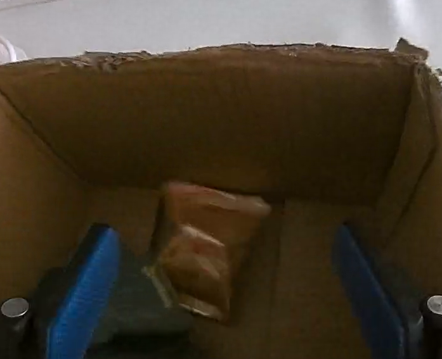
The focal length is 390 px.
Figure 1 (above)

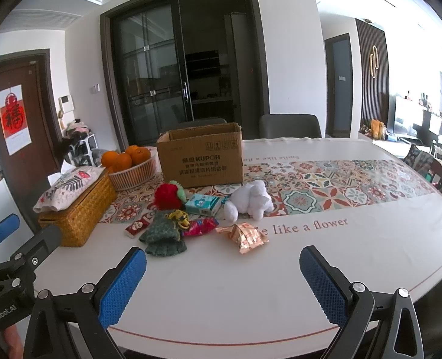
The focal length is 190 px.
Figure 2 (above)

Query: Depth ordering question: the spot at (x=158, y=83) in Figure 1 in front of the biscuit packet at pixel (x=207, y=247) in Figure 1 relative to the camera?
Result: Yes.
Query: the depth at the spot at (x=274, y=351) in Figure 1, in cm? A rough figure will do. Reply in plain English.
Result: 21 centimeters or so.
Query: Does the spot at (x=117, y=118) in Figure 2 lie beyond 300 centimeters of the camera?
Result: No.
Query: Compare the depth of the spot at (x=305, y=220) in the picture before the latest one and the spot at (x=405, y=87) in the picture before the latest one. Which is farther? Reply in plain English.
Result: I think the spot at (x=305, y=220) in the picture before the latest one.
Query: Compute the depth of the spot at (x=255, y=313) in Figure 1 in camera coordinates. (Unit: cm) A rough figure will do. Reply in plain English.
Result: I'd say 22 centimeters.
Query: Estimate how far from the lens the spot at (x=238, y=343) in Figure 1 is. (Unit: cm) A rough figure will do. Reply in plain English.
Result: It's 21 centimeters away.
